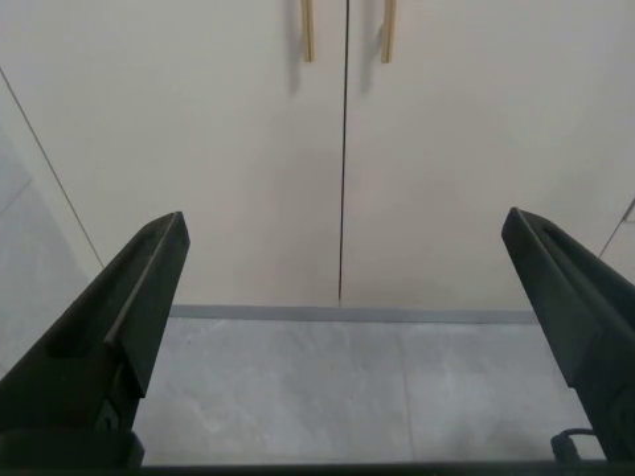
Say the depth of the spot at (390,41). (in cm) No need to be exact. roughly 43 centimetres
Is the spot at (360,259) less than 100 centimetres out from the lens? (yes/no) yes
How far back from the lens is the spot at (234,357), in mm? roughly 817 millimetres
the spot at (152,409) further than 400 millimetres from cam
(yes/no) yes
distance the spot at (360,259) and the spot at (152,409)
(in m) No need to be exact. roughly 0.45 metres
